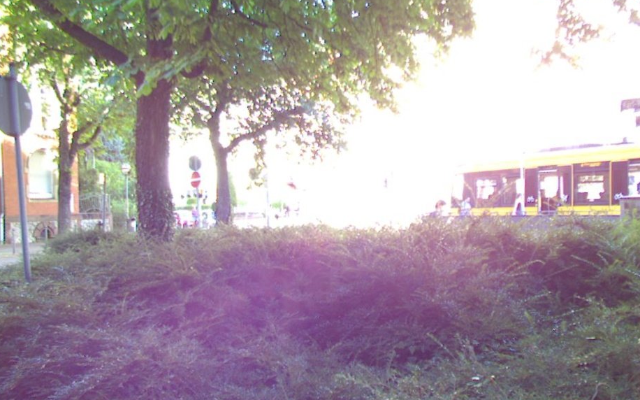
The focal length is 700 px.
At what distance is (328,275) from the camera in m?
6.12

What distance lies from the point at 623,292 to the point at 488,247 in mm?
1190

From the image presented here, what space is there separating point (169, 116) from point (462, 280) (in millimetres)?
9883

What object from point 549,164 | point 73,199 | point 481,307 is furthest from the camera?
point 73,199

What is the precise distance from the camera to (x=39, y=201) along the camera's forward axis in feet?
114

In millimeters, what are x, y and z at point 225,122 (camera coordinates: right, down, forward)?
(-3201, -2553, 23771)

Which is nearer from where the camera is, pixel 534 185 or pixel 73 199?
pixel 534 185

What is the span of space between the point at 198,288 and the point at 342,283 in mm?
1160

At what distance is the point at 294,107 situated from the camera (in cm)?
2184

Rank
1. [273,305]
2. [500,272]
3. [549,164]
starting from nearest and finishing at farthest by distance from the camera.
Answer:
[500,272]
[273,305]
[549,164]

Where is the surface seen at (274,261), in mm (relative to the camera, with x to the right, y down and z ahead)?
(-376, 504, 5884)

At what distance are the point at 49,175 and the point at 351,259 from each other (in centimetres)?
3266

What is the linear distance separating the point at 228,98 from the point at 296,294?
14.5 meters

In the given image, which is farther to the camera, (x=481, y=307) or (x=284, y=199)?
(x=284, y=199)

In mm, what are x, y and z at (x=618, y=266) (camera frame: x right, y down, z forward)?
(2414, 523, 5567)

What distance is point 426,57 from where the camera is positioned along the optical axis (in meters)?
10.3

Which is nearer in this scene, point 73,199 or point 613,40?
point 613,40

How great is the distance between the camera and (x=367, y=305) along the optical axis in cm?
550

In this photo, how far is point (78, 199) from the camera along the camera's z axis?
36.6 metres

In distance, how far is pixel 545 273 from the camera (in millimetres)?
6358

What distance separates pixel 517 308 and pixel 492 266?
0.36m

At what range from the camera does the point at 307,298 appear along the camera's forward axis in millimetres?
5356

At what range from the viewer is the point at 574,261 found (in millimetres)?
6391
